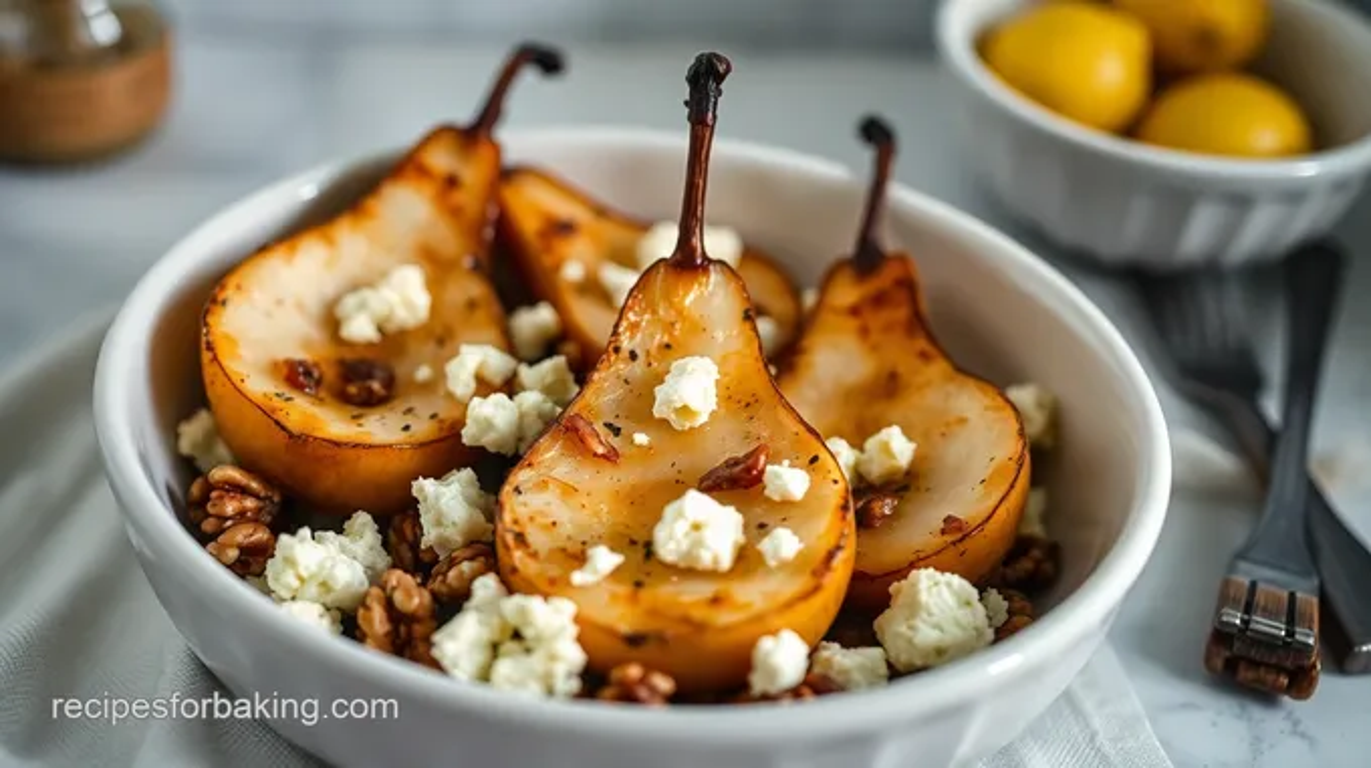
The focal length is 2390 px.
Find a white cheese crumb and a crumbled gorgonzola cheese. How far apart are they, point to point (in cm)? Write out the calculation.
White cheese crumb: at (513, 642), depth ≈ 44.9 cm
Crumbled gorgonzola cheese: at (932, 621), depth ≈ 46.8 cm
Offset in the image plane ≈ 8.1 cm
Depth offset = 46.8 - 44.9 = 1.9 cm
Total distance = √(offset in the image plane² + depth offset²) = √(8.1² + 1.9²) = 8.3 cm
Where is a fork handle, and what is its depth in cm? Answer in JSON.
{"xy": [1297, 412], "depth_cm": 60.8}
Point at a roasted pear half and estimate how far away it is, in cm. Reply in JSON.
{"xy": [672, 460], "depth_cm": 49.0}
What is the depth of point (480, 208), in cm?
57.4
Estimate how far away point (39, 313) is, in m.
0.66
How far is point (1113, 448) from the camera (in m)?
0.52
